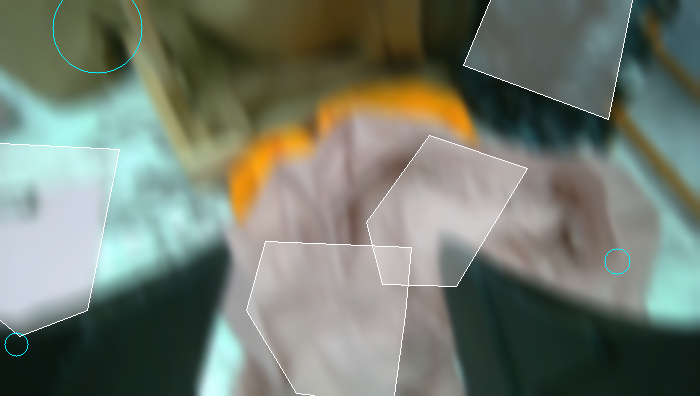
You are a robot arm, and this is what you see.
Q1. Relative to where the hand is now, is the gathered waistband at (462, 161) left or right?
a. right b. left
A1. a

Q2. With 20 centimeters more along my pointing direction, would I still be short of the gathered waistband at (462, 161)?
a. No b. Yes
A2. a

